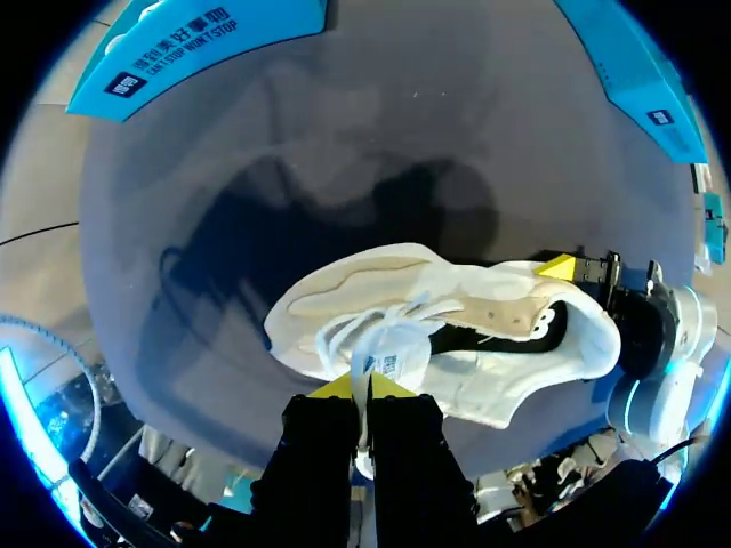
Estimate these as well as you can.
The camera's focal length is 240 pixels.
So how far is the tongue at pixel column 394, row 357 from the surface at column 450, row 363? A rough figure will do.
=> 0.08 m
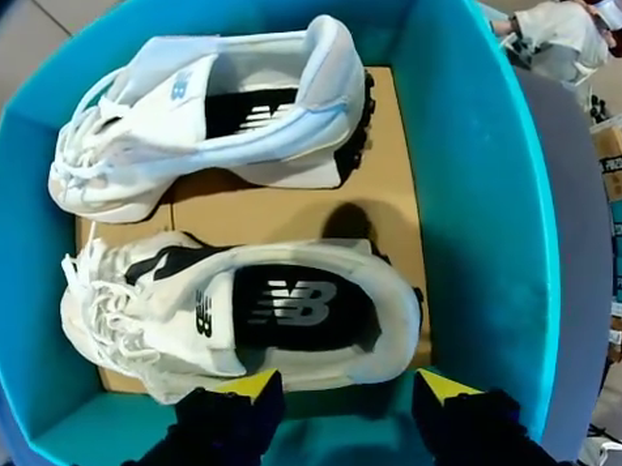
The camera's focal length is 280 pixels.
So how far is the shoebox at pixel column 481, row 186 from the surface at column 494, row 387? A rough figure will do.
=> 0.11 m
